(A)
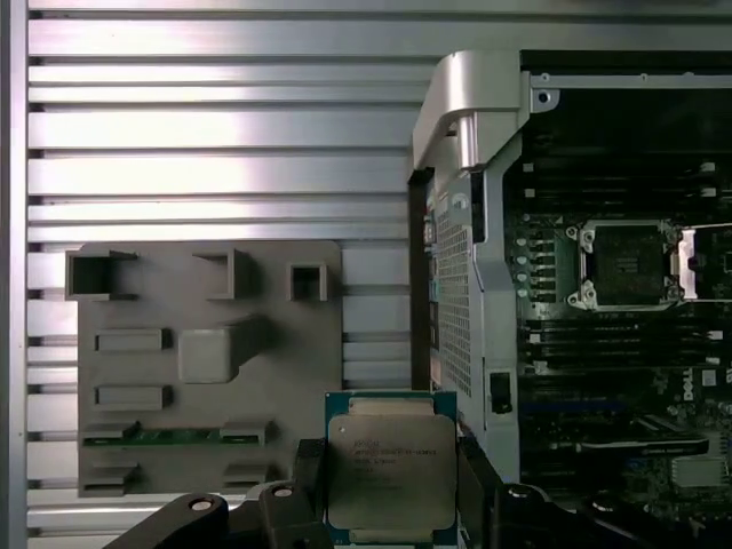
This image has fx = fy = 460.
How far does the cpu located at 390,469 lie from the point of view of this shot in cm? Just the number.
15.0
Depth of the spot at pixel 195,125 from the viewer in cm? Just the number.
38.6
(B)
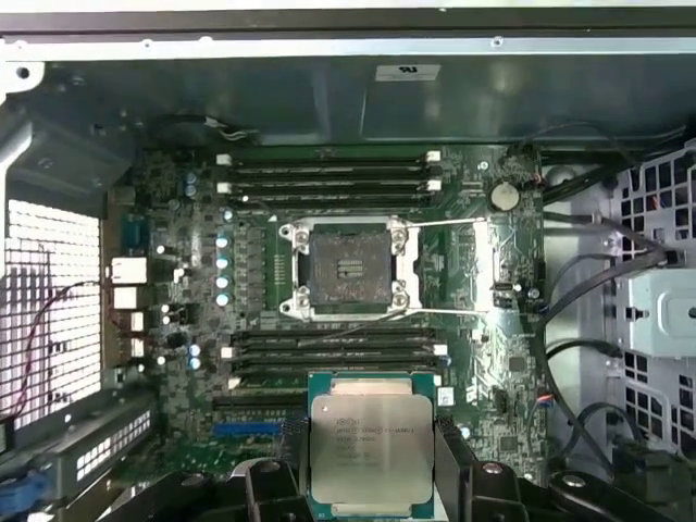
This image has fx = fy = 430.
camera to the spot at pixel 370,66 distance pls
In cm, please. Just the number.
20.0
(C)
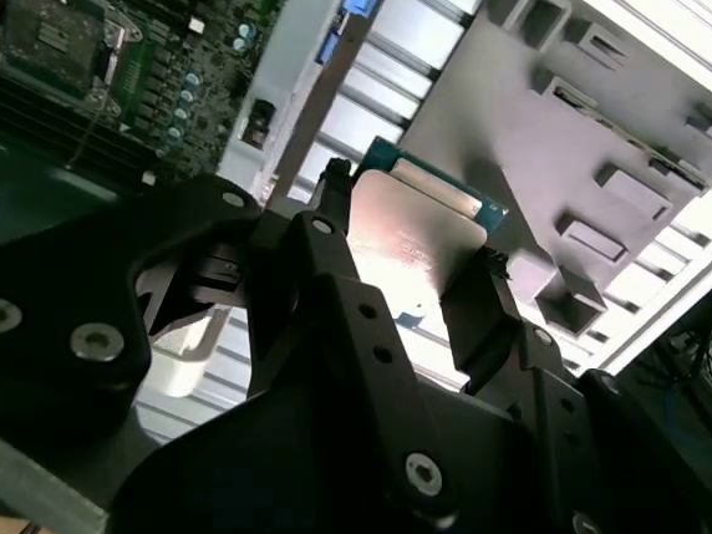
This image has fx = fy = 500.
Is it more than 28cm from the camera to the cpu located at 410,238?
no
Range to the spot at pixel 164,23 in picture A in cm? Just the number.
38.7
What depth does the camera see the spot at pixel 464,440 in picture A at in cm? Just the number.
15.1
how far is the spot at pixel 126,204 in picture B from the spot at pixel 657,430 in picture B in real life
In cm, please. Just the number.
39.6
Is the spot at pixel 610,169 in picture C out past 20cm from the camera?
yes
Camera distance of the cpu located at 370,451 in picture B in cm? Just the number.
15.1
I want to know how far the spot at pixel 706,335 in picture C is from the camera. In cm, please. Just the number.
116.4
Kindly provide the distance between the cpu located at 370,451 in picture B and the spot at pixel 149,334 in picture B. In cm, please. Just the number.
21.6
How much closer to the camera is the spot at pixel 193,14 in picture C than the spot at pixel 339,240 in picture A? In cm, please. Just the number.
7.5
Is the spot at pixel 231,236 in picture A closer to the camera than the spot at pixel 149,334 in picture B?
no
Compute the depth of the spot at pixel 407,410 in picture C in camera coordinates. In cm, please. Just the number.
7.0
